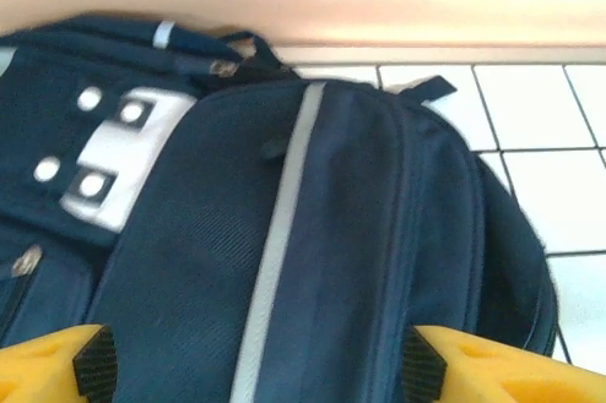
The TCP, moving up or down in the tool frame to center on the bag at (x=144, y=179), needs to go 7 centimeters down.
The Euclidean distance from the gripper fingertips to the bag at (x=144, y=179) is 23 centimeters.
